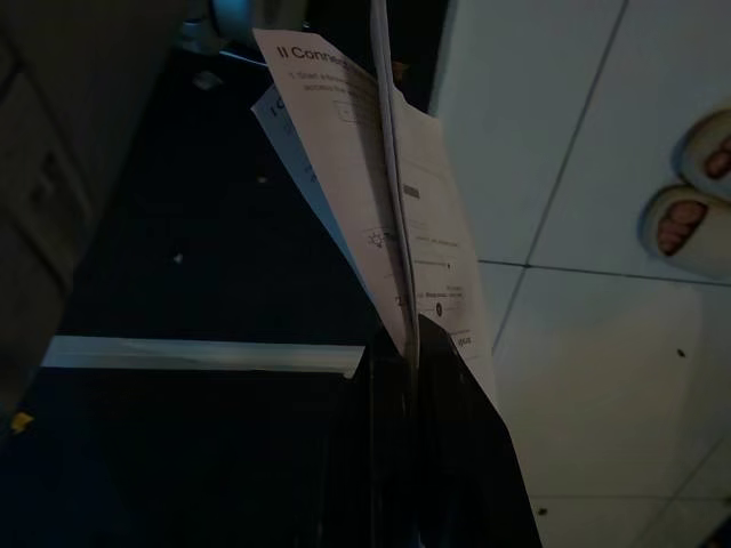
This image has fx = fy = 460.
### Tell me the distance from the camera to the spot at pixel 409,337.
3.4 inches

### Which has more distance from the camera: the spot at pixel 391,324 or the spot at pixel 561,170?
The spot at pixel 561,170

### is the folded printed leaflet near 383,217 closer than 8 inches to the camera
Yes

